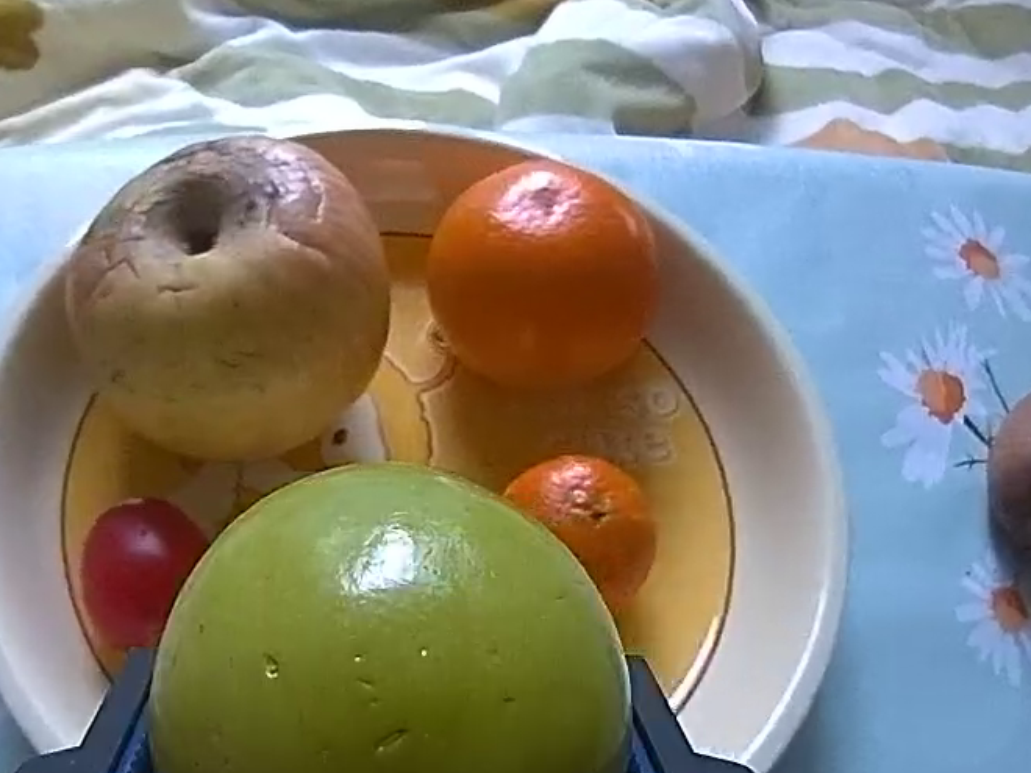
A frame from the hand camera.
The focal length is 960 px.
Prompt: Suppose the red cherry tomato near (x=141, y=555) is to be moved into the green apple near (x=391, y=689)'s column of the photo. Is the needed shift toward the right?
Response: yes

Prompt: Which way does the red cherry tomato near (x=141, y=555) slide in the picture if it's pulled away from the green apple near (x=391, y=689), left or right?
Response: left

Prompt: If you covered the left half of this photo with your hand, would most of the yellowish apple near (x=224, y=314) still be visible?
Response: no

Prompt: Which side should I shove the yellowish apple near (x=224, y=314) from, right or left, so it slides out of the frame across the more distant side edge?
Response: left

